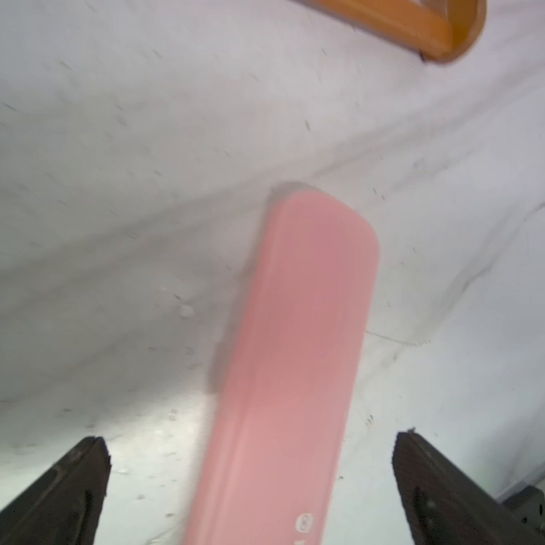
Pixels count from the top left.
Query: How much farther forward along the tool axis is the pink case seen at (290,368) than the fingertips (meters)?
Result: It's 0.072 m.
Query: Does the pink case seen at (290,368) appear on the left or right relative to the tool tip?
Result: Right.
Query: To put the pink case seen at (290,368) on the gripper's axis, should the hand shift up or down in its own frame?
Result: The gripper should go down.
